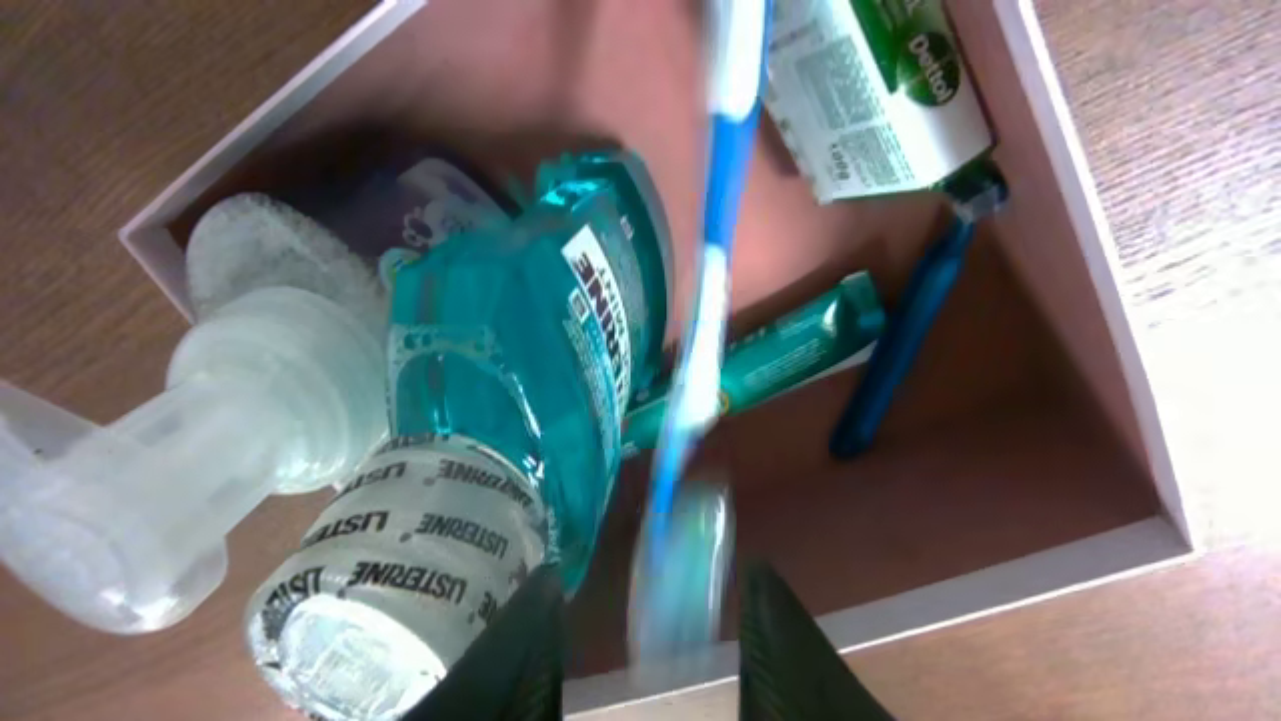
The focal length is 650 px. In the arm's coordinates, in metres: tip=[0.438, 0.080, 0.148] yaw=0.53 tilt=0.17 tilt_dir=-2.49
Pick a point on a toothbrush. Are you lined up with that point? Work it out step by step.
Toothbrush: pixel (705, 301)
Where the gripper would land: (708, 274)
Offset right in the picture ≈ 0.000 m
Offset up in the picture ≈ -0.009 m
Picture right, in the arm's axes = (cos(yaw), sin(yaw)) = (cos(0.53), sin(0.53)) = (0.863, 0.506)
Picture up, in the arm's axes = (-sin(yaw), cos(yaw)) = (-0.506, 0.863)
Move = offset right · picture right + offset up · picture up = 0.000 · (0.863, 0.506) + (-0.009) · (-0.506, 0.863) = (0.005, -0.008) m
Goal = tip + move = (0.438, 0.080) + (0.005, -0.008) = (0.443, 0.072) m
Distance to move = √(0.005² + (-0.008)²) = 0.009 m
Lined up (within 0.02 m)? 0.009 < 0.02, so yes
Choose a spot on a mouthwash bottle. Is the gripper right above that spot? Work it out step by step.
Mouthwash bottle: pixel (499, 379)
Where the gripper would land: (708, 274)
Offset right in the picture ≈ -0.025 m
Offset up in the picture ≈ 0.024 m (as if seen from straight overhead; perspective puts the point's pixel below the landing spot)
Picture right, in the arm's axes = (cos(yaw), sin(yaw)) = (cos(0.53), sin(0.53)) = (0.863, 0.506)
Picture up, in the arm's axes = (-sin(yaw), cos(yaw)) = (-0.506, 0.863)
Move = offset right · picture right + offset up · picture up = -0.025 · (0.863, 0.506) + 0.024 · (-0.506, 0.863) = (-0.034, 0.008) m
Goal = tip + move = (0.438, 0.080) + (-0.034, 0.008) = (0.404, 0.088) m
Distance to move = √((-0.034)² + 0.008²) = 0.035 m
Lined up (within 0.02 m)? 0.035 ≥ 0.02, so no
